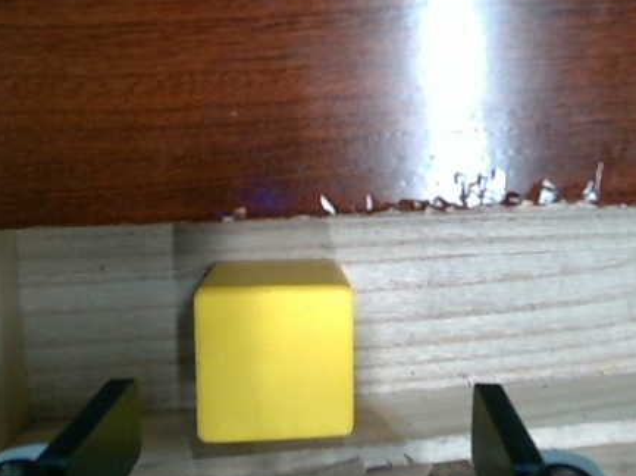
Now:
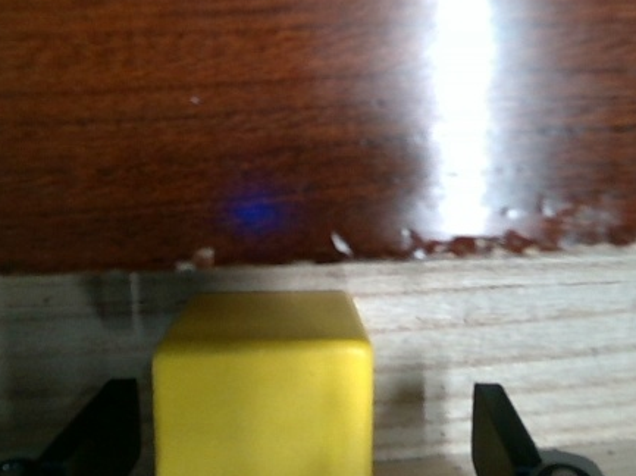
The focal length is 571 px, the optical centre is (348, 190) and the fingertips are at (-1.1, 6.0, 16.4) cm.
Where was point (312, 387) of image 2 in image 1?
[309, 319]
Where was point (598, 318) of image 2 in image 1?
[534, 280]
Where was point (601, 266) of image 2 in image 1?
[536, 239]
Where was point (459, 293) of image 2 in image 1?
[423, 260]
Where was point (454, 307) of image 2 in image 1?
[420, 272]
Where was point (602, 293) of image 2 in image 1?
[538, 260]
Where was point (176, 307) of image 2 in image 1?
[202, 273]
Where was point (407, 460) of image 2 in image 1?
[384, 393]
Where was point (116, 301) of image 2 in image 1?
[156, 268]
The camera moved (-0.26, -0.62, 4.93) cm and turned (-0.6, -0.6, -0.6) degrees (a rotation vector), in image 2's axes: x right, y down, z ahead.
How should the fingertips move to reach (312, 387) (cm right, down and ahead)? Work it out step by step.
Same point in image 1: (309, 319)
Lens distortion: small
With the camera's turn undone = (309, 319) rotated by (0.6, 0.6, 0.6) degrees = (314, 312)
Shift in y = 312 - 387 = -75 px
Pixels from centre = 312 - 190 = 122 px
Depth = (focal length * move down - pixels from centre * move ahead) / shift = (571 * (-0.62) - 122 * 4.93) / (-75) = (-354.02 - 601.46) / (-75) = -955.48 / (-75) = 12.7 cm
Right of the camera = (x - centre x) * depth / focal length = (312 - 348) * 12.7 / 571 = -0.8 cm
Down from the camera = (y - centre y) * depth / focal length = (387 - 190) * 12.7 / 571 = 4.4 cm
Offset = (right, down, depth) - fingertips = (-0.8, 4.4, 12.7) - (-1.1, 6.0, 16.4) = (0.3, -1.6, -3.7) cm
If I closed now, would that point be between the fingertips? no
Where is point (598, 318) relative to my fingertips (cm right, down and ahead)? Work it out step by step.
Same point in image 1: (534, 280)
Lens distortion: small
With the camera's turn undone = (534, 280) rotated by (0.6, 0.6, 0.6) degrees = (539, 276)
Shift in x = 539 - 598 = -59 px
Pixels from centre = 539 - 348 = 191 px
Depth = (focal length * move right - pixels from centre * move ahead) / shift = (571 * (-0.26) - 191 * 4.93) / (-59) = (-148.46 - 941.63) / (-59) = -1090.09 / (-59) = 18.5 cm
Right of the camera = (x - centre x) * depth / focal length = (598 - 348) * 18.5 / 571 = 8.1 cm
Down from the camera = (y - centre y) * depth / focal length = (318 - 190) * 18.5 / 571 = 4.1 cm
Offset = (right, down, depth) - fingertips = (8.1, 4.1, 18.5) - (-1.1, 6.0, 16.4) = (9.2, -1.9, 2.1) cm
If I closed now, would that point be between the fingertips? no
